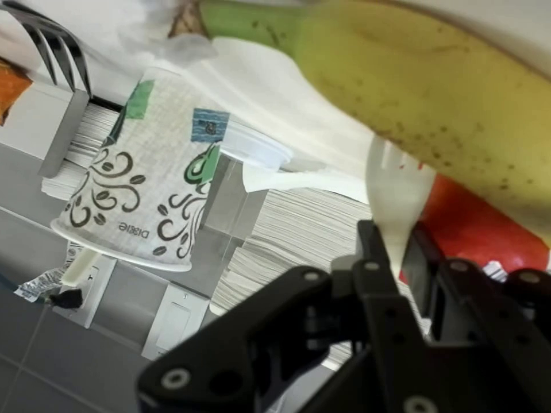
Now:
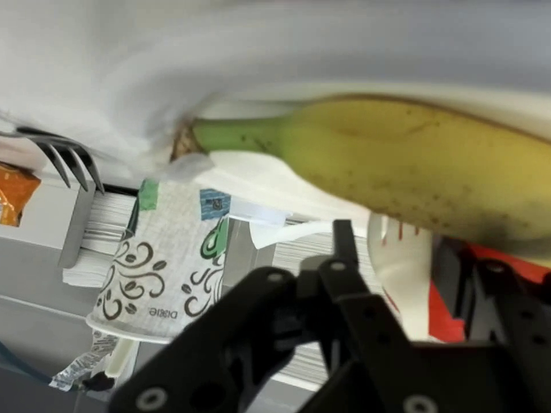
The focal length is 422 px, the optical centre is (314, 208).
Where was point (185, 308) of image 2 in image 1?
[159, 229]
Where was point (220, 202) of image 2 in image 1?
[215, 127]
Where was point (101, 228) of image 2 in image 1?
[88, 142]
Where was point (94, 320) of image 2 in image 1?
[59, 225]
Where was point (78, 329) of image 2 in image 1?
[55, 245]
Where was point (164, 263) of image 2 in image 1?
[143, 178]
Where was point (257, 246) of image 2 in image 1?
[248, 189]
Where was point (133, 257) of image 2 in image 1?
[110, 166]
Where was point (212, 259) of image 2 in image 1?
[196, 186]
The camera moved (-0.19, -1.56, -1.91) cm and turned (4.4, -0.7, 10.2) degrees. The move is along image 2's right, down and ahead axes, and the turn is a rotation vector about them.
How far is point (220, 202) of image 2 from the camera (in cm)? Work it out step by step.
In image 1: (215, 127)
Lens distortion: small
Corrected for the turn = (215, 127) rotated by (-4.4, 0.7, -10.2) degrees = (212, 178)
Disparity in y = 178 - 202 = -24 px
Pixels from centre = 178 - 208 = -30 px
Depth = (focal length * move down - pixels from centre * move ahead) / disparity = (422 * (-1.56) - (-30) * (-1.91)) / (-24) = (-658.32 - 57.3) / (-24) = -715.62 / (-24) = 29.8 cm
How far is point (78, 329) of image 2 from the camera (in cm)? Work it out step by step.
In image 1: (55, 245)
Lens distortion: small
Corrected for the turn = (55, 245) rotated by (-4.4, 0.7, -10.2) degrees = (72, 323)
Disparity in x = 72 - 78 = -6 px, too small to triangulate
Depth ~ 70.5 cm
